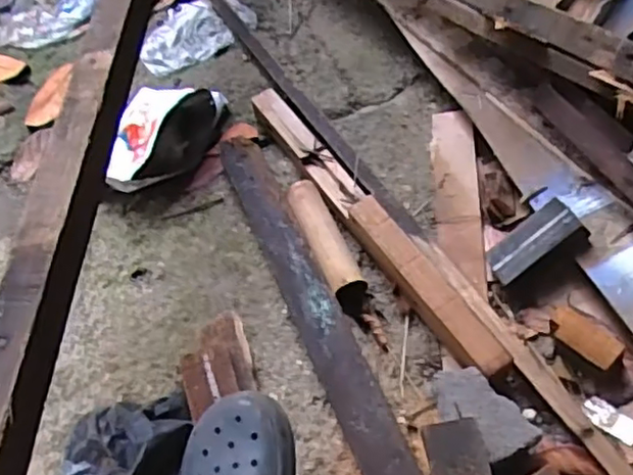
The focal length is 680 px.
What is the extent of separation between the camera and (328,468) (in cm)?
78.9

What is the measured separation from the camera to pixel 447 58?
1007 millimetres

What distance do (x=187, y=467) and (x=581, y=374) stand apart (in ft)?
1.508

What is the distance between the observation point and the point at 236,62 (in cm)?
118.5

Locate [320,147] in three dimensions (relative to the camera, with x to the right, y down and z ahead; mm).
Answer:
(5, -130, 984)

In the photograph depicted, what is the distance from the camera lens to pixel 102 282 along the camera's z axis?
37.85 inches

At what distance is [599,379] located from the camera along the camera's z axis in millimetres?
781

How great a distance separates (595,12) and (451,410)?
0.538 meters

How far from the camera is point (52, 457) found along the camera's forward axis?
84.2 cm

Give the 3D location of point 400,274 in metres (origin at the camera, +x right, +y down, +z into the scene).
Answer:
(0.105, 0.046, 0.847)

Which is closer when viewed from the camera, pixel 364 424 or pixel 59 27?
pixel 364 424

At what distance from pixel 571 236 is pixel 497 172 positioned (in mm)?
148

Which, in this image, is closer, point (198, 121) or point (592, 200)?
point (592, 200)

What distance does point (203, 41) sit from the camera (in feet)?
3.978

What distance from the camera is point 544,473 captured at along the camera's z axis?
0.718 metres

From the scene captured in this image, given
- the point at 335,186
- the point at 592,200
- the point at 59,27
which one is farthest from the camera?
the point at 59,27

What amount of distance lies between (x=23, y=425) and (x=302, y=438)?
1.146 ft

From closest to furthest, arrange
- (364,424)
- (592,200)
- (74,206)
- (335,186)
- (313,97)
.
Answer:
(74,206) < (364,424) < (592,200) < (335,186) < (313,97)

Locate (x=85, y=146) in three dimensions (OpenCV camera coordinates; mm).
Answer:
(-228, -90, 676)

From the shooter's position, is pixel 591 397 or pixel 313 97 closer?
pixel 591 397

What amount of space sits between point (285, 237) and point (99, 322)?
0.283m

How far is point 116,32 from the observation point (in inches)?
30.23

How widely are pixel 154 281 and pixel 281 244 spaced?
19.2 cm
